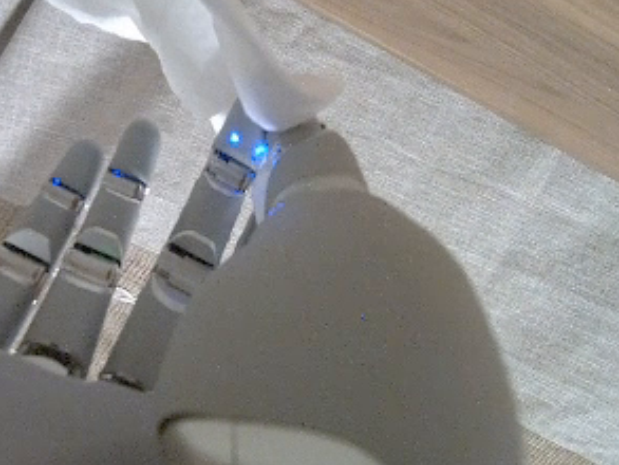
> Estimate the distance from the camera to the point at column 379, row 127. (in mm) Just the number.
489
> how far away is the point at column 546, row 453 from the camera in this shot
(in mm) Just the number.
519
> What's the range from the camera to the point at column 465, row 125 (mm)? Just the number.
500
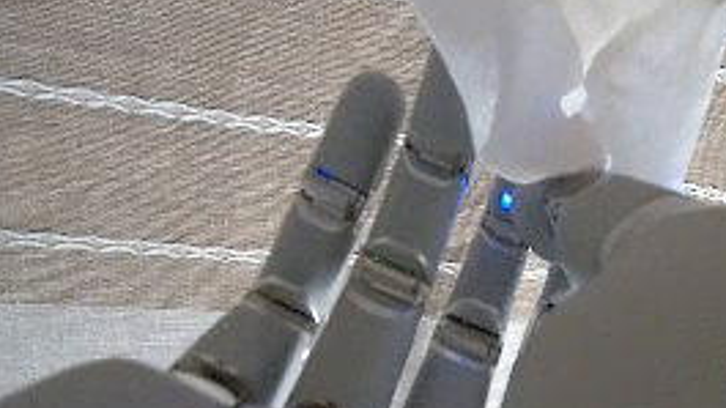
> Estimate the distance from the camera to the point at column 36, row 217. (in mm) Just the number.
465
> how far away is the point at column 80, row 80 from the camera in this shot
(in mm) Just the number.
441
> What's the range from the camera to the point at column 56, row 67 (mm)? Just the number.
438
